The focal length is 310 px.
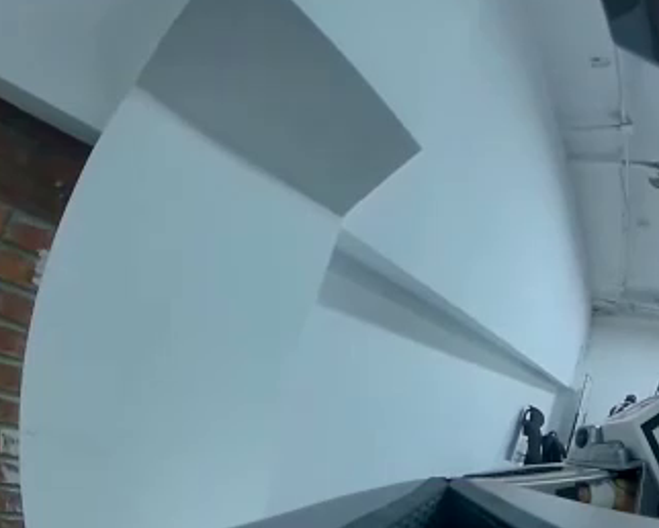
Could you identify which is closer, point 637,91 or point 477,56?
point 477,56

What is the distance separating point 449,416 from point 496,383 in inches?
21.74

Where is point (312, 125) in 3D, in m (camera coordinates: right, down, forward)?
(-0.032, -0.200, 0.465)

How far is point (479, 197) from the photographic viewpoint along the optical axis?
3.298 feet

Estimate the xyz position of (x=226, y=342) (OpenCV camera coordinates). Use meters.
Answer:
(-0.159, 0.113, 0.477)

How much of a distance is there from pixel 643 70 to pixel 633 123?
16.44 inches

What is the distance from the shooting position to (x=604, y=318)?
350.2 cm

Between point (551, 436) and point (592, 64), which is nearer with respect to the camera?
point (592, 64)

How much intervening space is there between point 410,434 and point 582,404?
3.708m

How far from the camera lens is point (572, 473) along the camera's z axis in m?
0.139

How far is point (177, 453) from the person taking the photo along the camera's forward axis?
0.419 meters

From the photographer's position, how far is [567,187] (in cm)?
192.0

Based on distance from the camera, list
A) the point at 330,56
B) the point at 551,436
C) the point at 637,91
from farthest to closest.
the point at 551,436 > the point at 637,91 > the point at 330,56

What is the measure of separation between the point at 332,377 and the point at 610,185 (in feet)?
8.412

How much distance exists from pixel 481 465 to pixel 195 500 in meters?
1.814

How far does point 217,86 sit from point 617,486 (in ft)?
1.931

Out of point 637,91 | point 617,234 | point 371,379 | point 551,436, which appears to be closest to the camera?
point 371,379

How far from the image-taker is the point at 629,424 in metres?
0.126

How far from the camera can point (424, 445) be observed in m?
1.103

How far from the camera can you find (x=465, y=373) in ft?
4.223

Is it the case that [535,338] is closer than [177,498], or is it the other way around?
[177,498]

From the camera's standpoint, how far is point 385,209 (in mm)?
717

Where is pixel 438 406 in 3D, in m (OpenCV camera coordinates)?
(0.436, 0.599, 1.157)
